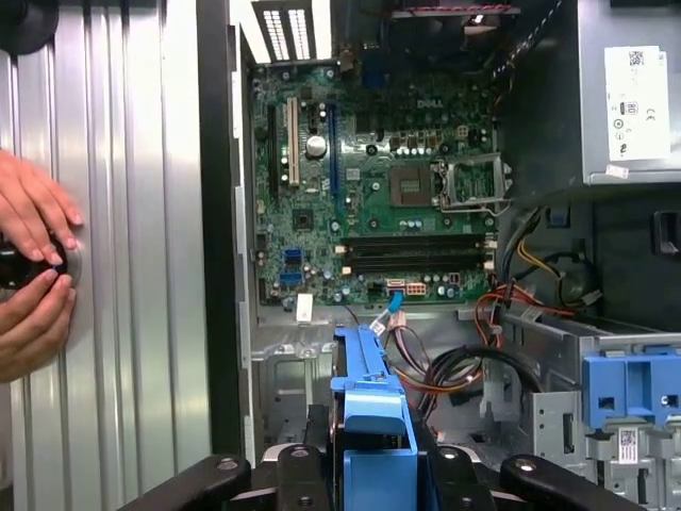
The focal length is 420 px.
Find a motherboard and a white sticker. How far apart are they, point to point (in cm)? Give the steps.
Motherboard: at (381, 181), depth ~ 43.3 cm
White sticker: at (636, 89), depth ~ 28.9 cm
Difference in the image plane ~ 16.8 cm
Depth difference = 43.3 - 28.9 = 14.4 cm
Straight-line distance = sqrt(difference in the image plane**2 + depth difference**2) = sqrt(16.8**2 + 14.4**2) = 22.1 cm
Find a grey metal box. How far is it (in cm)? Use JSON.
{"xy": [557, 122], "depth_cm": 32.0}
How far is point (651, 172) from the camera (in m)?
0.289
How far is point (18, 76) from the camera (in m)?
0.446
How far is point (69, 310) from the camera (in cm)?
43.7
